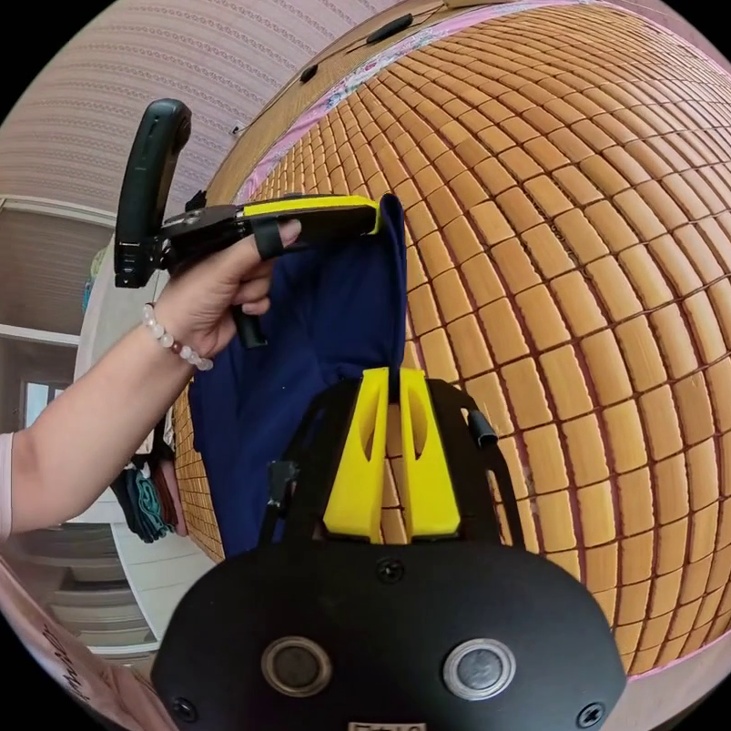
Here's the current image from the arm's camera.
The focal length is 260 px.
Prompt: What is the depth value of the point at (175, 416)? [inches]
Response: 29.7

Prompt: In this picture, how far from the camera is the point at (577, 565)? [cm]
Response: 8.5

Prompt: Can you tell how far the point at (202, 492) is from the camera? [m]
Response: 0.499

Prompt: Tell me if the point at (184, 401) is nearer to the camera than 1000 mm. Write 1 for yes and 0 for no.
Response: 1

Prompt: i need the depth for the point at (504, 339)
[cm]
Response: 13.5

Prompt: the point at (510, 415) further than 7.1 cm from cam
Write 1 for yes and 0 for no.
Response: 1

